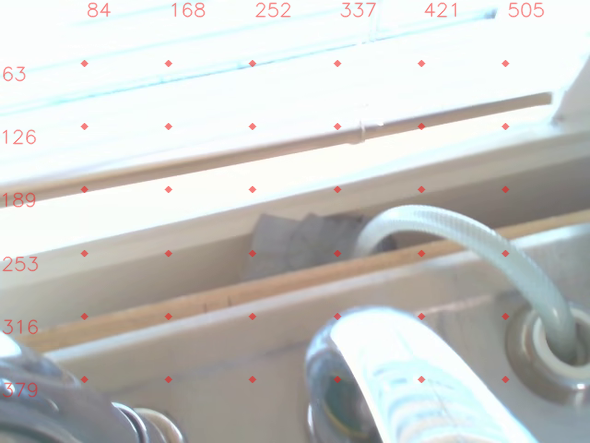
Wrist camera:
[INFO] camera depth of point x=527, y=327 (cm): 28.9
